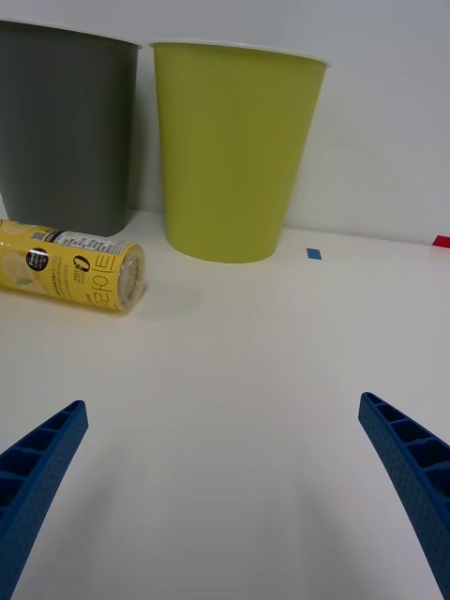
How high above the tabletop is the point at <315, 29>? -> about 10.8 inches
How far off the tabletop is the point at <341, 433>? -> about 0.0 inches
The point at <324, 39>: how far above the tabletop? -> about 10.4 inches
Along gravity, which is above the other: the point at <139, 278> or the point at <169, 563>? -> the point at <139, 278>
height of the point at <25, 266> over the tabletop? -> about 1.6 inches
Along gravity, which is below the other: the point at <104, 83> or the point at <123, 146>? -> the point at <123, 146>
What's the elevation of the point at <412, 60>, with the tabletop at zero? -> about 9.9 inches
